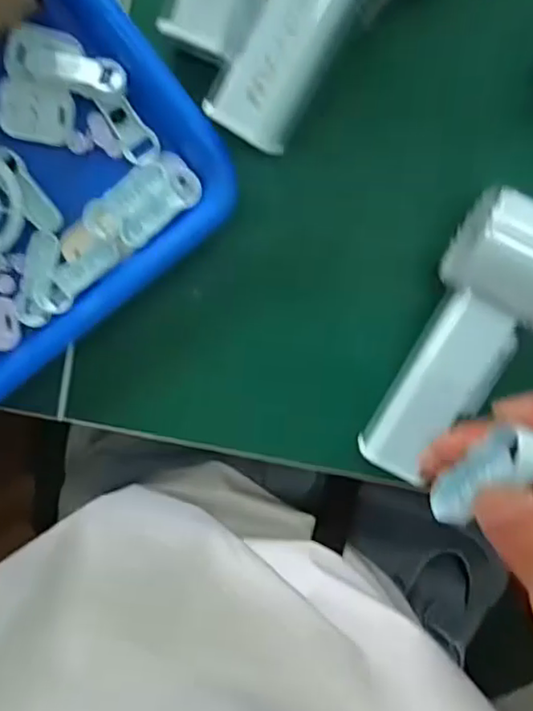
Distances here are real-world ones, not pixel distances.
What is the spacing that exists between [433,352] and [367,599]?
0.15 metres

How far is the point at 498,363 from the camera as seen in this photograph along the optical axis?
1.007ft

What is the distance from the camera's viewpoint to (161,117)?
316mm

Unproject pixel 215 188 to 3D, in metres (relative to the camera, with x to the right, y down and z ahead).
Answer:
(-0.026, -0.085, 0.311)

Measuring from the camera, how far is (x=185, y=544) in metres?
0.34

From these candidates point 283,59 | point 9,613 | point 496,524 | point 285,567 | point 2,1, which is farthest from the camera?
point 285,567

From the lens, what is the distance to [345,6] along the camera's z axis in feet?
0.86

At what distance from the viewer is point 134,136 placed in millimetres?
325

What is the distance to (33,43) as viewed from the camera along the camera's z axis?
12.55 inches

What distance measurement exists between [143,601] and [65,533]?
5.0cm

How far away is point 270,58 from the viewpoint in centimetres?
26.9

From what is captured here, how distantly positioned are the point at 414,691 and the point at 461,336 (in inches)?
6.97

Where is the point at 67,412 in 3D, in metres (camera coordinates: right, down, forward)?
(-0.115, 0.033, 0.348)

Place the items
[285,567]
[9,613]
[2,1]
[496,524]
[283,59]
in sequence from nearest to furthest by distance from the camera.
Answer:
1. [496,524]
2. [9,613]
3. [283,59]
4. [2,1]
5. [285,567]

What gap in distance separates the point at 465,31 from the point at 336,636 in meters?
0.33

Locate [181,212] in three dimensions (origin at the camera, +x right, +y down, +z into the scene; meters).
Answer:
(-0.045, -0.075, 0.319)

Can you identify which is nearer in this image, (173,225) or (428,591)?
(173,225)

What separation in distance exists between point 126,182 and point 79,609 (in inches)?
8.21

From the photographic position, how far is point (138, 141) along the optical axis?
0.33 meters

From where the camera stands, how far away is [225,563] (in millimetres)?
337

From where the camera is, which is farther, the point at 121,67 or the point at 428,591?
the point at 428,591
